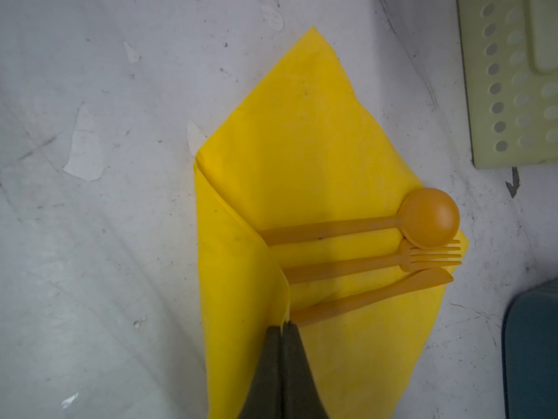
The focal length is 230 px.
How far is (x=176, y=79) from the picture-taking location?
0.114 metres

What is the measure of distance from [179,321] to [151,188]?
6.0 centimetres

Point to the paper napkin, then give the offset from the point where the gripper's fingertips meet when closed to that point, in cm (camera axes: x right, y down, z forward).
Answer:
(310,145), offset (2.0, -8.3, 4.4)

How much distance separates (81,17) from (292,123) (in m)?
0.104

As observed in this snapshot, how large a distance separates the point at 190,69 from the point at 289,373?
0.128 m

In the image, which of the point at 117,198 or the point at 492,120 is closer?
the point at 117,198

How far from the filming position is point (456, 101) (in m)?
0.204

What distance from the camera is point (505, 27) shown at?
17.5cm

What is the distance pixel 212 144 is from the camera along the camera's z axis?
0.383ft

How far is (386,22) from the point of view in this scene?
0.562 feet

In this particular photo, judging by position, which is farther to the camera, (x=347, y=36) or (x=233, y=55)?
(x=347, y=36)

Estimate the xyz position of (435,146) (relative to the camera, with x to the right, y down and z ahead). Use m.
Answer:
(0.128, -0.048, 0.191)

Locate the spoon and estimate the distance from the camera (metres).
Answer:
(430, 217), 0.164 metres

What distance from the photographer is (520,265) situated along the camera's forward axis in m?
0.243

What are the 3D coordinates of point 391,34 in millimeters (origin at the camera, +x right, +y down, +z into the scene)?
(84, -123, 173)

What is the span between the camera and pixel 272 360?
7.5cm

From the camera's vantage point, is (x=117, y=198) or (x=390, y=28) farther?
(x=390, y=28)

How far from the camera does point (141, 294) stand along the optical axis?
0.107 meters

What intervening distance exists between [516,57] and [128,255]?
0.926ft
